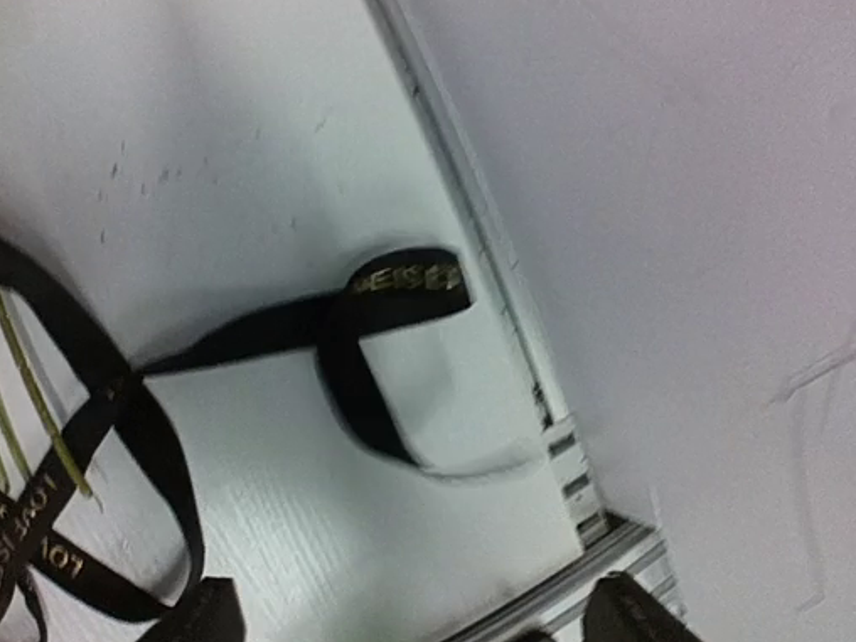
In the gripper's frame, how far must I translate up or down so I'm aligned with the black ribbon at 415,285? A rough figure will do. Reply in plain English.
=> In the tool frame, the vertical correction needed to align with the black ribbon at 415,285 is 3 centimeters down.
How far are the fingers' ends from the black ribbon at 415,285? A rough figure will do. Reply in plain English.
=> Straight-line range from the fingertips to the black ribbon at 415,285: 21 centimeters.
